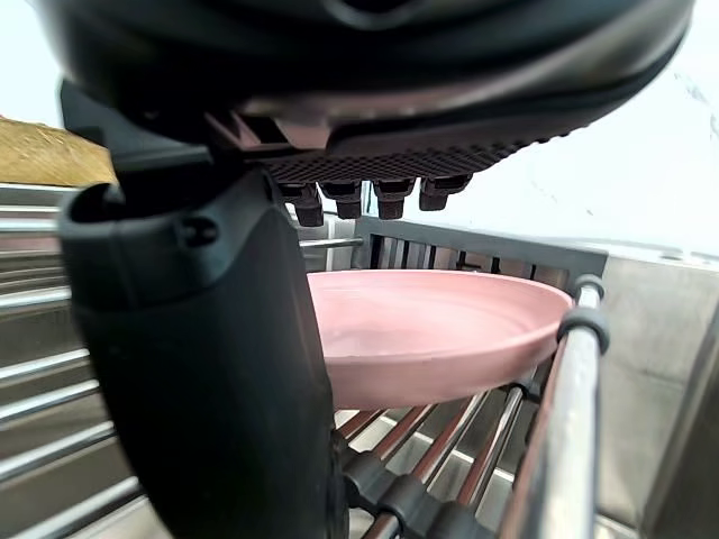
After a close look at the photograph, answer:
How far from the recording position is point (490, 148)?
0.217ft

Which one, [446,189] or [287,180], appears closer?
[287,180]

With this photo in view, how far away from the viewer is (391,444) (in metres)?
0.196

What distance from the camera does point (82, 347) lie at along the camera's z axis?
7.77 inches

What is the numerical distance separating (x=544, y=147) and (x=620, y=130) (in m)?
0.071

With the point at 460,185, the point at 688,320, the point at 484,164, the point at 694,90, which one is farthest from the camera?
the point at 694,90

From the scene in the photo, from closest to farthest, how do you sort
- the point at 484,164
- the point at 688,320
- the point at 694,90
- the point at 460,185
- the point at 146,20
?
1. the point at 146,20
2. the point at 484,164
3. the point at 460,185
4. the point at 688,320
5. the point at 694,90

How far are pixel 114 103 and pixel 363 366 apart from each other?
0.243 feet

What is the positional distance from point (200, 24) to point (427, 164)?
0.155 ft

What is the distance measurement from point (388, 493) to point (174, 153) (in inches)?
4.44

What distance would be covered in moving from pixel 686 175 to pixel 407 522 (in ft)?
1.340

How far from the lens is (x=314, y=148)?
6.2cm

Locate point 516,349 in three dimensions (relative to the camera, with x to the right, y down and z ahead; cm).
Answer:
(4.5, 2.3, 10.2)

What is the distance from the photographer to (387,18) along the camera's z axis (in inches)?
1.58

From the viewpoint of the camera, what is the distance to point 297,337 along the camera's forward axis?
0.064 m

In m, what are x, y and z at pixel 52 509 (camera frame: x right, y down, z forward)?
(-0.157, 0.117, 0.163)

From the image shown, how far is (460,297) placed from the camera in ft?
0.734

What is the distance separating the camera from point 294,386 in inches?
2.43

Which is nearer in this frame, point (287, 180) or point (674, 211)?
point (287, 180)

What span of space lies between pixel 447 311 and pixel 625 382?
129 mm

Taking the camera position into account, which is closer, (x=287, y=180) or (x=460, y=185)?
(x=287, y=180)

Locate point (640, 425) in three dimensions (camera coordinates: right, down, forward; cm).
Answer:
(18.2, 9.9, 22.2)

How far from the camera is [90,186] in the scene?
5.0cm
